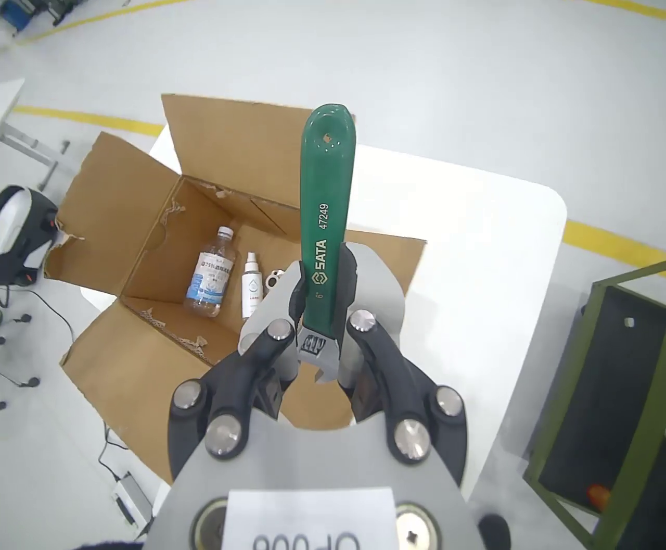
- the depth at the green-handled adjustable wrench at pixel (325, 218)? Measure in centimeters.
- 11.5 cm.
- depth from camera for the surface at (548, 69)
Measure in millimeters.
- 1072 mm.
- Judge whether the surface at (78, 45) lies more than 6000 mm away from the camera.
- No.
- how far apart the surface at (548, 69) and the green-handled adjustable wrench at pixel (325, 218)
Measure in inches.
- 68.0 in.
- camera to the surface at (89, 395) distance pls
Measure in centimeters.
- 31.6 cm.
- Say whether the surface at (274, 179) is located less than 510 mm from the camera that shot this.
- Yes.
